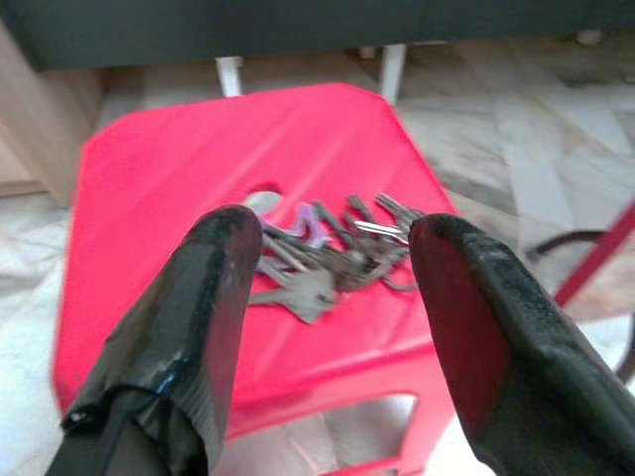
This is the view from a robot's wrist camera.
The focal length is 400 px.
Question: In this photo, does the keys near (332, 259) lie less than 60cm from the point the shot was taken from? (Y/N)
Answer: Y.

Question: From this vantage point, how far off is the red stool near (160, 169)?
Answer: Around 29.8cm.

Question: Looking at this photo, what's the depth of the surface at (254, 395)?
Answer: Around 19.6cm.

